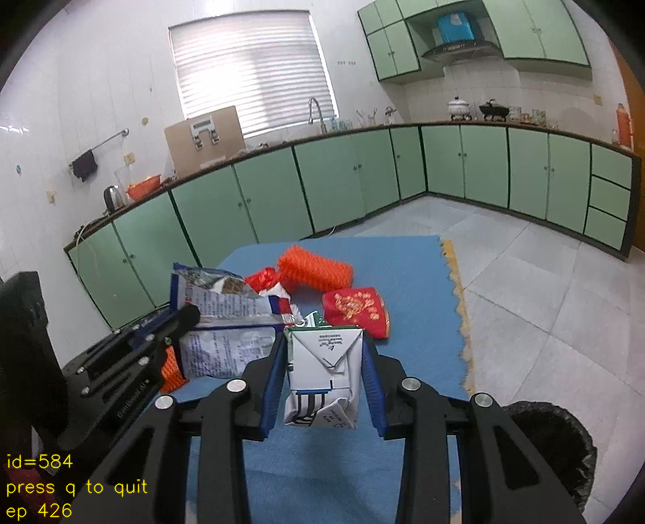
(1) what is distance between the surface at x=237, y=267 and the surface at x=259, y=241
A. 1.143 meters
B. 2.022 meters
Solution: A. 1.143 meters
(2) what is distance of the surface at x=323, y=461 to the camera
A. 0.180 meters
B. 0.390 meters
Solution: A. 0.180 meters
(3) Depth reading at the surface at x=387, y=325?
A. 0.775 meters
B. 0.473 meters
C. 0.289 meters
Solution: C. 0.289 meters
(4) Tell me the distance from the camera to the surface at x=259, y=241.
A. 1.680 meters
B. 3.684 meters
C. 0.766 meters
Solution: A. 1.680 meters
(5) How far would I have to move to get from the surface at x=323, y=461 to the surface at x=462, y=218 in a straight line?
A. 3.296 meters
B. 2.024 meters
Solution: B. 2.024 meters
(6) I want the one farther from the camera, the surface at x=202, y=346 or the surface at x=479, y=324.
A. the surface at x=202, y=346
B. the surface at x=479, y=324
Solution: B. the surface at x=479, y=324
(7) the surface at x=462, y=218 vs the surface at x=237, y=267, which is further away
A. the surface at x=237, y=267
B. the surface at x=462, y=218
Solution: B. the surface at x=462, y=218
